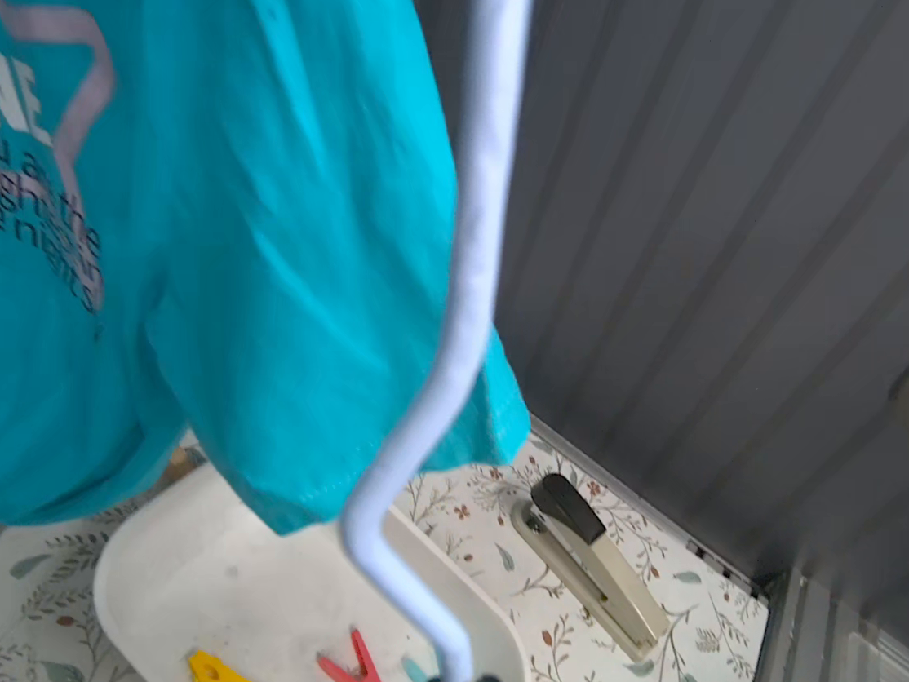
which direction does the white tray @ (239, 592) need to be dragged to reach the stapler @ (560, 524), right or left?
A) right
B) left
A
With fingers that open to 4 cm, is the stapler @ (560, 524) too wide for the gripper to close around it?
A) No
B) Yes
B
